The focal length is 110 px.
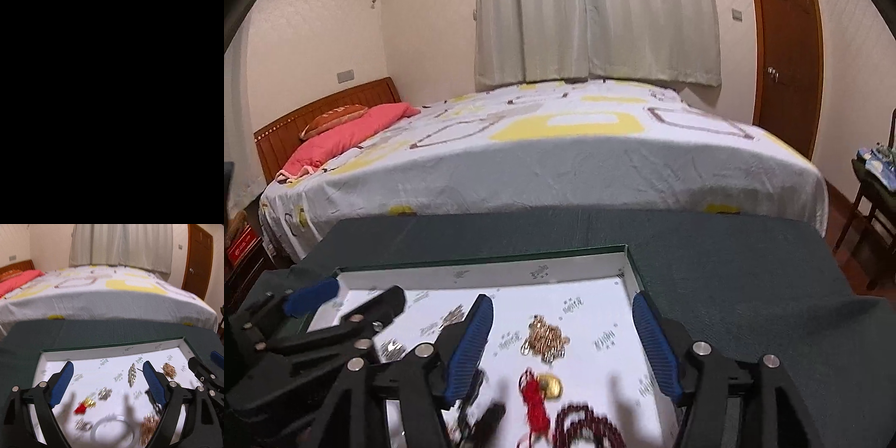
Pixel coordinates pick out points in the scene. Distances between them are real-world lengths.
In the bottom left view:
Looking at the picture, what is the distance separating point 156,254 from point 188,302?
1481 mm

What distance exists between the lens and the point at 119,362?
205 mm

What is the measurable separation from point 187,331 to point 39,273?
5.360ft

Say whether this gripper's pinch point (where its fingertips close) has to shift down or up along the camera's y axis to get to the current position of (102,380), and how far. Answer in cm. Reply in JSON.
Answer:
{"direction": "down", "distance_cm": 4.4}

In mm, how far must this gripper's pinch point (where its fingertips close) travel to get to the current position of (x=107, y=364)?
72

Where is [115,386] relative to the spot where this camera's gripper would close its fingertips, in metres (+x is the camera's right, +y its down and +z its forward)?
(0.010, 0.052, 0.036)

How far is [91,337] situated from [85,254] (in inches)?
63.75

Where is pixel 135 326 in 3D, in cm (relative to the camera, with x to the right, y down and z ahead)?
(7.4, -2.9, 33.3)

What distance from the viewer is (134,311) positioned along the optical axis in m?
0.37

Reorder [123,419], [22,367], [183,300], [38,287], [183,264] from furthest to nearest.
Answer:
[183,264], [38,287], [183,300], [22,367], [123,419]

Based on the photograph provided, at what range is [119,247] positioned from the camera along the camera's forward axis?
46.63 inches

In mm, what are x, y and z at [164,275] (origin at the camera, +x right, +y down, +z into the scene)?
(918, -1057, 1475)

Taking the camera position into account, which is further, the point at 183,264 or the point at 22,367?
the point at 183,264

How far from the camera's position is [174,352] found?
224 millimetres

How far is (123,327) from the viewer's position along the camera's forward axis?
32.9 cm

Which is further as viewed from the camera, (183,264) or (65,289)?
(183,264)

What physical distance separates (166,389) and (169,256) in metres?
2.00

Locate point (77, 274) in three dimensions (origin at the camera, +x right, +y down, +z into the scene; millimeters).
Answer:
(-280, -507, 732)

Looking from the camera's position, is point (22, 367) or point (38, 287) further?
point (38, 287)

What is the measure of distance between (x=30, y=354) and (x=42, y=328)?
0.424ft

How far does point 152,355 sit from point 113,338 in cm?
11.4

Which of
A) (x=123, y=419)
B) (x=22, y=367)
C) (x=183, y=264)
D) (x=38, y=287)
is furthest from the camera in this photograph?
(x=183, y=264)

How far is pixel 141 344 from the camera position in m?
0.21

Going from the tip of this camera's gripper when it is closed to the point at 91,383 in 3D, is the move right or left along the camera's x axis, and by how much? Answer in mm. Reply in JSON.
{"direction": "left", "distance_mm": 31}

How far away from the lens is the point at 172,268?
1.36 m

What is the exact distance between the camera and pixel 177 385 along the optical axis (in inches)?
2.67

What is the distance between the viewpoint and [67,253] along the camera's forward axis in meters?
1.24
